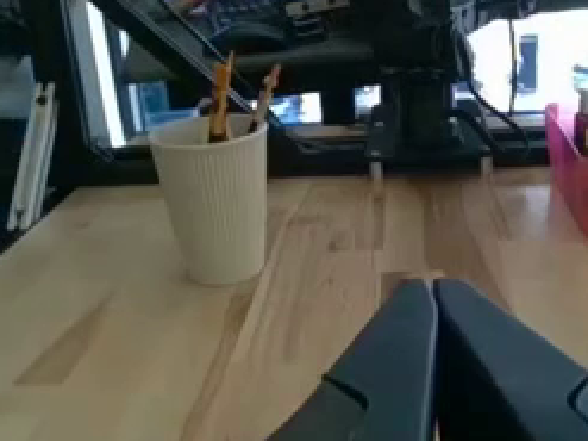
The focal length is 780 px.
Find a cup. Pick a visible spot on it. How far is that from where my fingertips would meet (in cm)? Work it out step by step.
Where the fingertips would meet: at (446, 306), depth ≈ 10.9 cm
Cup: at (215, 177), depth ≈ 51.7 cm
Ahead = object depth − fingertip depth = 51.7 − 10.9 = 40.8 cm
Right of the fingertips ≈ -11.5 cm
Down from the fingertips ≈ -1.7 cm
Distance = √(ahead² + right² + down²) = √(40.8² + (-11.5)² + (-1.7)²) = 42.4 cm
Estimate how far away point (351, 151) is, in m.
0.76
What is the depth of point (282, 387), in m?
0.43
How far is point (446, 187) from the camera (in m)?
0.71
